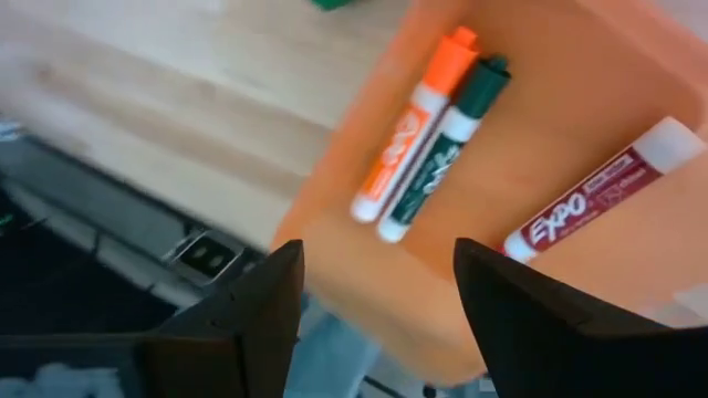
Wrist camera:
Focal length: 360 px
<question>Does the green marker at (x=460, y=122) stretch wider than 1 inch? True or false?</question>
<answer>false</answer>
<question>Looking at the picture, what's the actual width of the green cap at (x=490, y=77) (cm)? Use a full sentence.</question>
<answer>The width of the green cap at (x=490, y=77) is 1.5 centimetres.</answer>
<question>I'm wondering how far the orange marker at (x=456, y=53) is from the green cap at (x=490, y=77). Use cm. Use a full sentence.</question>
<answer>In the real scene, the green cap at (x=490, y=77) and the orange marker at (x=456, y=53) are separated by 1.9 centimetres, point to point.</answer>
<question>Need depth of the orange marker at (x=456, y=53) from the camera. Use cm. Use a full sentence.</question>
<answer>From the lens, the orange marker at (x=456, y=53) is about 16.0 centimetres away.</answer>
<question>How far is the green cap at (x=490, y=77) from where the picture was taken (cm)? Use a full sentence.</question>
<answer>The camera is separated from the green cap at (x=490, y=77) by 15.7 centimetres.</answer>
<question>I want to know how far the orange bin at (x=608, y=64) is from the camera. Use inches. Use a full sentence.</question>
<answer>The range from the camera to the orange bin at (x=608, y=64) is 5.8 inches.</answer>
